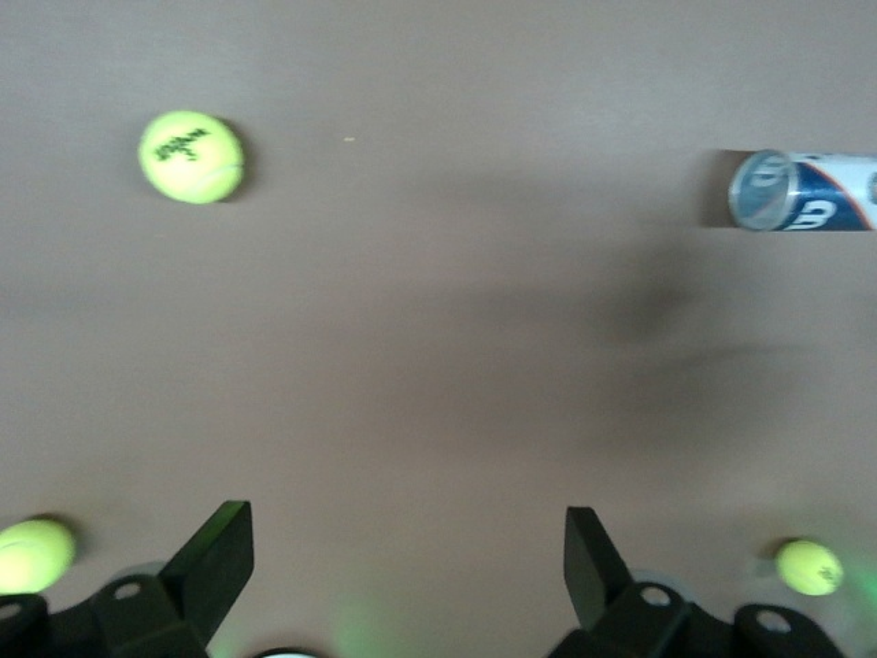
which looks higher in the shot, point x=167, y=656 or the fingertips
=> the fingertips
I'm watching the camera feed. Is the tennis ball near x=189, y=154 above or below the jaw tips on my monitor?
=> above
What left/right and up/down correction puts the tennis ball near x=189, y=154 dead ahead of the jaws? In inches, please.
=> 6.8 left, 6.8 up
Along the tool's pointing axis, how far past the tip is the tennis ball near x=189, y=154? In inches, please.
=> 9.2
